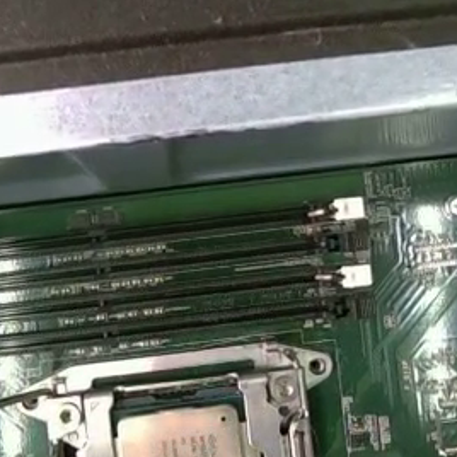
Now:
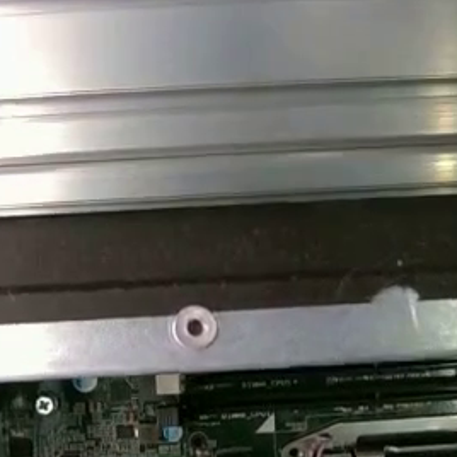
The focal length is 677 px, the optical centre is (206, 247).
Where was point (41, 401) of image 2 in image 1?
out of view
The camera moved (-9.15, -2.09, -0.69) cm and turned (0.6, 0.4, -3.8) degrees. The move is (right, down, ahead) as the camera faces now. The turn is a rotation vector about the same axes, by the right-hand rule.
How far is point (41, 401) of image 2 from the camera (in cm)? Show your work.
In image 1: out of view, so can't triangulate
Estimated depth ≈ 22.2 cm
